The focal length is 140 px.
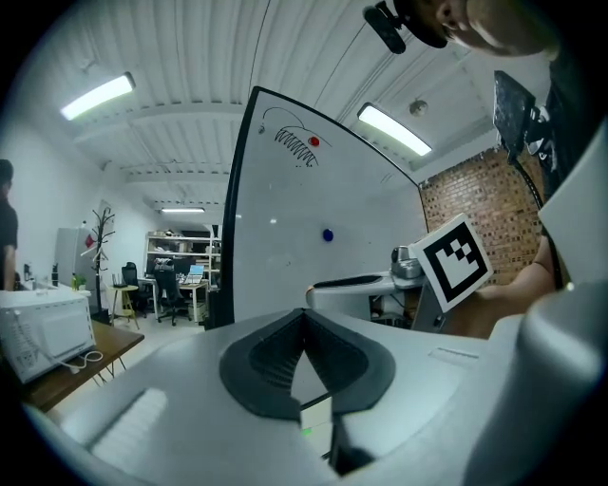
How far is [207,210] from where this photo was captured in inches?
126.01

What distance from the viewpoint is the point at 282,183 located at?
303mm

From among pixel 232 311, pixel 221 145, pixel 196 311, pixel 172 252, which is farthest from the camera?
pixel 172 252

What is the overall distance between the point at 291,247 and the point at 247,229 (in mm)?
93

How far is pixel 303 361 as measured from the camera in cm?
25.9

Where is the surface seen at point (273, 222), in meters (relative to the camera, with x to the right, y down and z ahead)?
(-0.061, -0.035, 0.279)

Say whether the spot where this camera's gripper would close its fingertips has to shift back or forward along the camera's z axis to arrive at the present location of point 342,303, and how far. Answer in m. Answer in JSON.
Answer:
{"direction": "forward", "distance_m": 0.037}

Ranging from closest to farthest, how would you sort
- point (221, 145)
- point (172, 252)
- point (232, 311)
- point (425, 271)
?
point (425, 271), point (232, 311), point (221, 145), point (172, 252)

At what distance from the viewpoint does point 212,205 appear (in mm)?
3257

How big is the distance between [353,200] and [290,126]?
28.8 cm

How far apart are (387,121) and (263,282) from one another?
173.5 cm

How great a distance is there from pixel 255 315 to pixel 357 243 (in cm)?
31.8

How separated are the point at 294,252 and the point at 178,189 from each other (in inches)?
151.06

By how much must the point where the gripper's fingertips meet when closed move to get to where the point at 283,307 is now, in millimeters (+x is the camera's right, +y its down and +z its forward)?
(-47, 76, 151)

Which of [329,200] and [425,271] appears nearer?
[425,271]

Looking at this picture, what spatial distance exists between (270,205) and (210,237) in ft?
12.381

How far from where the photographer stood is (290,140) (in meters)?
0.334

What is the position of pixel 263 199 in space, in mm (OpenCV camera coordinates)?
(-80, -81, 276)

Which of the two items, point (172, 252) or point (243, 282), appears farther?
point (172, 252)

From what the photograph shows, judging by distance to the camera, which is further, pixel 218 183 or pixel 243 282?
pixel 218 183

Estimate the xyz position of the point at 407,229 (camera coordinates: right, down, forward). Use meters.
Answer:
(0.505, -0.054, 0.615)

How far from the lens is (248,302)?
231 mm

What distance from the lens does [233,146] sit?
1824 mm

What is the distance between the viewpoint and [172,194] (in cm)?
265.2

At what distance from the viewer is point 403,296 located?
0.412 feet

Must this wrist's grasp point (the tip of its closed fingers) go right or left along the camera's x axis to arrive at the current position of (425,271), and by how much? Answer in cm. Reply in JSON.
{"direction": "right", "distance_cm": 9.6}

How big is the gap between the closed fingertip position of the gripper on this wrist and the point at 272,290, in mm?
166
